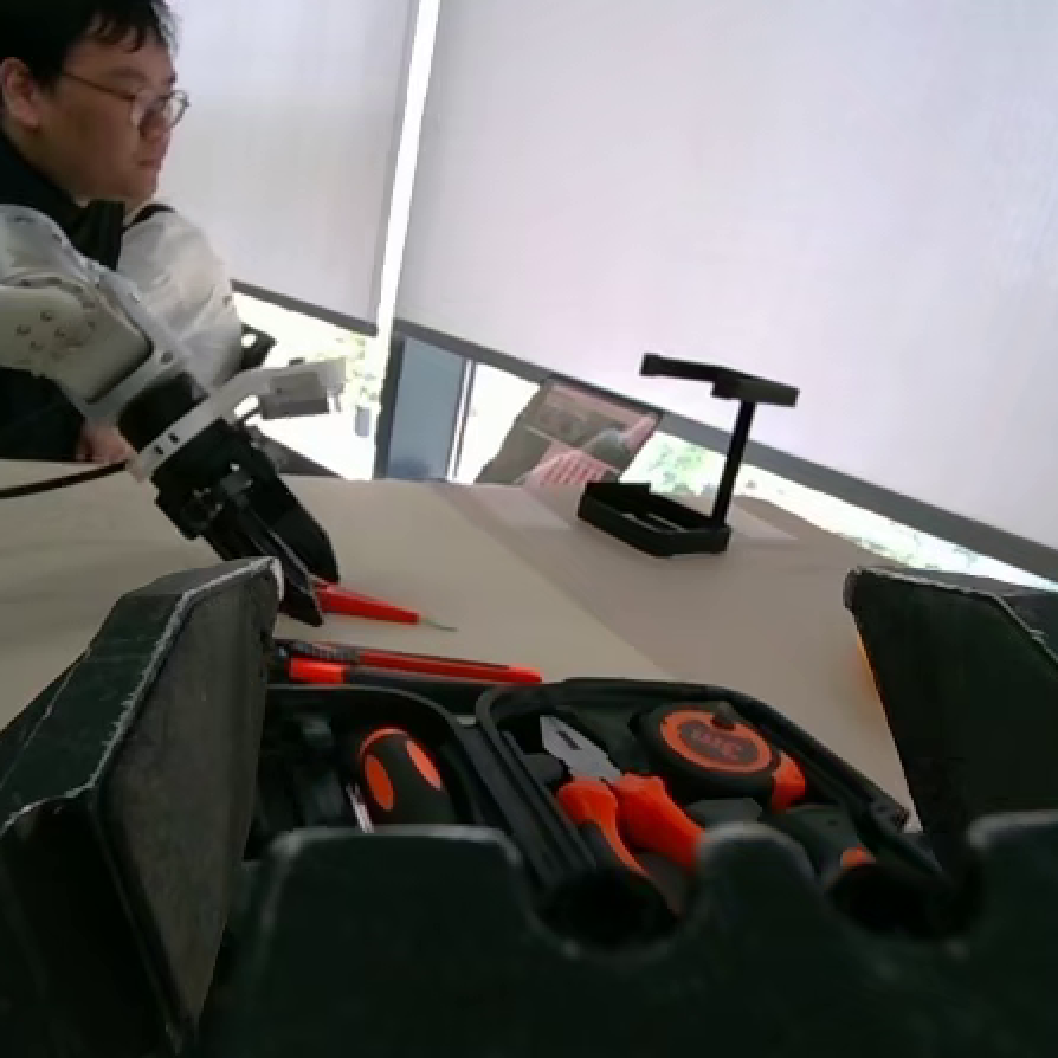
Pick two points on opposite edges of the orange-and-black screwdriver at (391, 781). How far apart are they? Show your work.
Physical size: about 2.5 cm
Edges: (365, 788), (439, 771)
Apparent size = sqrt((439 - 365)^2 + (788 - 771)^2) = 76 px
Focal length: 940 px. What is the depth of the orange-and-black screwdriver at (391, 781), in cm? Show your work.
Distance from the camera = focal length * physical size / apparent size = 940 * 2.5 / 76 = 30.9 cm
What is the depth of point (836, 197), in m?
1.04
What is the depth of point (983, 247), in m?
0.92
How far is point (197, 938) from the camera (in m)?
0.07
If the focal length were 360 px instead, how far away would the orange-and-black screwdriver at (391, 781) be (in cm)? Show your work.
Distance from the camera = focal length * physical size / apparent size = 360 * 2.5 / 76 = 11.8 cm
